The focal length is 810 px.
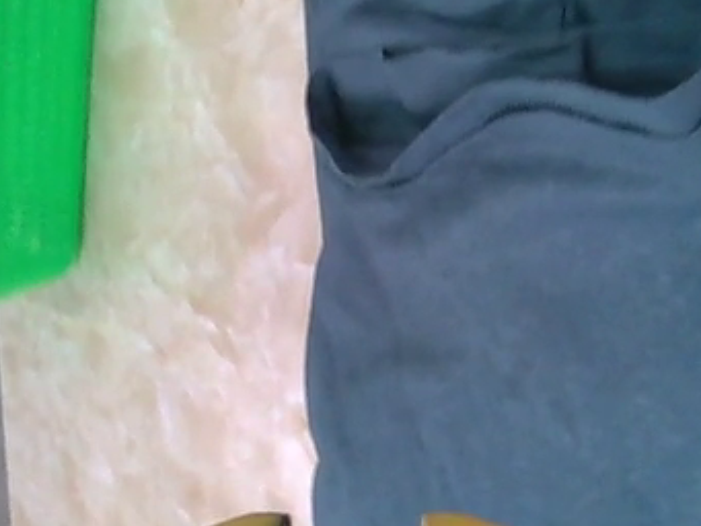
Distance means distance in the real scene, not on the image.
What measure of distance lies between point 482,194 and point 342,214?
7.8 cm

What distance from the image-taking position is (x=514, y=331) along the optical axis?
284 mm

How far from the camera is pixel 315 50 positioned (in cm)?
32.9

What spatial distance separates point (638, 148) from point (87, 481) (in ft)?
1.512

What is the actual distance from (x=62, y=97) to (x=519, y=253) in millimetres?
309

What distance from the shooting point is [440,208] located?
11.52 inches

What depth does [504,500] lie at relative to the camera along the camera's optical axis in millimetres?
293

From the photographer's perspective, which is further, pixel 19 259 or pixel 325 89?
pixel 19 259

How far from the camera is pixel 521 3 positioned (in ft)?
0.855

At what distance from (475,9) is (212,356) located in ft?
0.783

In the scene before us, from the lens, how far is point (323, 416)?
13.36 inches

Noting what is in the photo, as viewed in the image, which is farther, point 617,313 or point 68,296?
point 68,296

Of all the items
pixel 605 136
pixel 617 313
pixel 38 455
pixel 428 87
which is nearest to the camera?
pixel 605 136

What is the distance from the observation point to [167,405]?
47.1 centimetres

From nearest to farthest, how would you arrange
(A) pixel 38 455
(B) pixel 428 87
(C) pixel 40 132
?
(B) pixel 428 87 < (C) pixel 40 132 < (A) pixel 38 455

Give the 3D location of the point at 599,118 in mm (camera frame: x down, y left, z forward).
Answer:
(-40, -68, 222)

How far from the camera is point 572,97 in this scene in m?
0.220

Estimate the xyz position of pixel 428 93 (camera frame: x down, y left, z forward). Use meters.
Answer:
(-0.061, -0.028, 0.288)

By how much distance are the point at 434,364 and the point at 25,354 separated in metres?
0.404

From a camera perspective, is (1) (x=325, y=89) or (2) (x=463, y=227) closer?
(2) (x=463, y=227)

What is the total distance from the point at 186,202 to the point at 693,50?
0.283m

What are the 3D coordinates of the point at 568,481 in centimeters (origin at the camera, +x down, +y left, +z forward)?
(7.4, -7.4, 27.5)

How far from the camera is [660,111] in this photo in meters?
0.210
